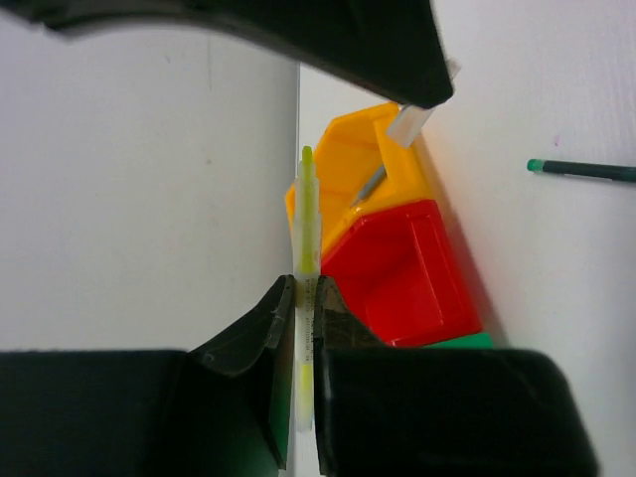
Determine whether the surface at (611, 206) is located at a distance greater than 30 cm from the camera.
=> no
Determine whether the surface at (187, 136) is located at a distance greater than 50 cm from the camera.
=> yes
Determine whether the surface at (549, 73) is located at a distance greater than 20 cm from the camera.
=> yes
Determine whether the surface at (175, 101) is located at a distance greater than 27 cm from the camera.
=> yes
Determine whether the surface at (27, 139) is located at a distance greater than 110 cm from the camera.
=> no
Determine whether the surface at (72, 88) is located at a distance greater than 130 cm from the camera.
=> no
